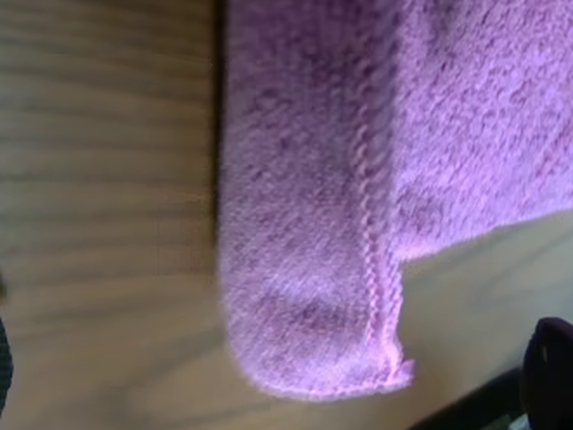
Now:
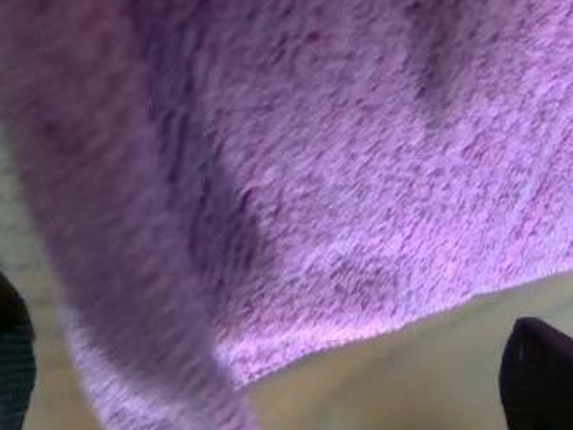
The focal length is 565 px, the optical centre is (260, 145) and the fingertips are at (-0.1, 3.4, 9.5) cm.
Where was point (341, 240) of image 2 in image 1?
[411, 169]
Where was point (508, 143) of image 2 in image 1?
[546, 89]
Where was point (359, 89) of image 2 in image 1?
[449, 37]
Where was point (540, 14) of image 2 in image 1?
out of view
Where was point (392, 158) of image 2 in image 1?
[459, 99]
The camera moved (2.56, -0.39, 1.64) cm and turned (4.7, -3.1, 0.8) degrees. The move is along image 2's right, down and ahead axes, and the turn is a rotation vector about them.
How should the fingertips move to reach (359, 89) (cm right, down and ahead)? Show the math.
Match in image 1: (449, 37)
Lens distortion: small
Corrected for the turn = (449, 37) rotated by (-4.7, 3.1, -0.8) degrees = (480, 80)
Parallax in x = 480 − 359 = 121 px
Pixels from centre = 480 − 260 = 220 px
Depth = (focal length × move right − pixels from centre × move ahead) / parallax = (565 × 2.56 − 220 × 1.64) / 121 = (1446.4 − 360.8) / 121 = 1085.6 / 121 = 9.0 cm
Right of the camera = (x − centre x) × depth / focal length = (359 − 260) × 9.0 / 565 = 1.6 cm
Down from the camera = (y − centre y) × depth / focal length = (89 − 145) × 9.0 / 565 = -0.9 cm
Offset = (right, down, depth) − fingertips = (1.6, -0.9, 9.0) − (-0.1, 3.4, 9.5) = (1.7, -4.3, -0.5) cm
Between the fingers? no
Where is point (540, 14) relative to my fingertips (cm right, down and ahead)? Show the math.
Match in image 1: out of view, so can't triangulate
Estimated depth ≈ 11.3 cm
Right of the camera = (x − centre x) × depth / focal length = (540 − 260) × 11.3 / 565 = 5.6 cm
Down from the camera = (y − centre y) × depth / focal length = (14 − 145) × 11.3 / 565 = -2.6 cm
Offset = (right, down, depth) − fingertips = (5.6, -2.6, 11.3) − (-0.1, 3.4, 9.5) = (5.7, -6.0, 1.8) cm
Between the fingers? no
